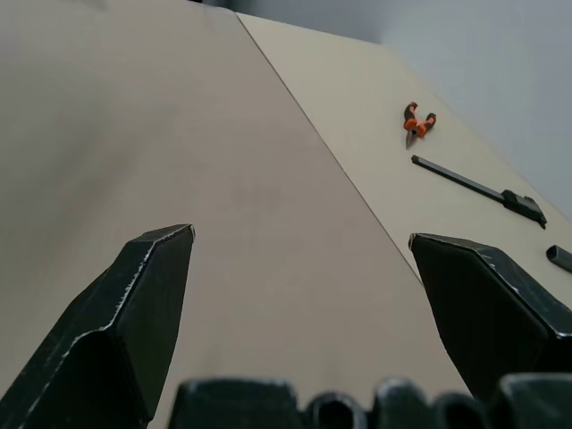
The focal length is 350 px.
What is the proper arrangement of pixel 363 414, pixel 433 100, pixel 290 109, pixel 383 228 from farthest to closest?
pixel 433 100
pixel 290 109
pixel 383 228
pixel 363 414

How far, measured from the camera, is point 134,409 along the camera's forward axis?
2.52 inches

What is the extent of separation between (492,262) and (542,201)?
65.0 centimetres

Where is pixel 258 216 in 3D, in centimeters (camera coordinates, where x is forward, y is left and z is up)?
(32.3, 2.2, -0.3)

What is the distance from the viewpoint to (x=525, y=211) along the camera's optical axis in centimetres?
50.6

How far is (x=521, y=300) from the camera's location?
2.43 inches

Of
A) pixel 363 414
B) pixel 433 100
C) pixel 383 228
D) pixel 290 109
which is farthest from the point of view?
pixel 433 100

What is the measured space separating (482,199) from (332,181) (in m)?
0.25

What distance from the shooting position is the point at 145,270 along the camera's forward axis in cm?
6.8

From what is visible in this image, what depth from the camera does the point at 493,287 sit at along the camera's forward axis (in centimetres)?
6.7

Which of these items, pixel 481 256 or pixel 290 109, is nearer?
pixel 481 256

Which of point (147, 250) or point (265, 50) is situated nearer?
point (147, 250)

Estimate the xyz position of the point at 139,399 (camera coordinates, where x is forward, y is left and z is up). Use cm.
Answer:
(6.3, 2.6, -3.4)

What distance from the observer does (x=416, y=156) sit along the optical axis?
0.51 meters

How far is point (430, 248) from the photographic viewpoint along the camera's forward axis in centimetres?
9.1

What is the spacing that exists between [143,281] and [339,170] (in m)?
0.39

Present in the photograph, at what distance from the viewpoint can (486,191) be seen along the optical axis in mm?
506

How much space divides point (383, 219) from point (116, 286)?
1.128 feet

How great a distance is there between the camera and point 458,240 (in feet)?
0.27

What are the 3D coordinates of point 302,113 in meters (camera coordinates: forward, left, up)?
(0.518, -0.029, 0.147)

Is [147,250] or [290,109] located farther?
[290,109]

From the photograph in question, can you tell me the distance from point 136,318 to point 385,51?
0.97 m
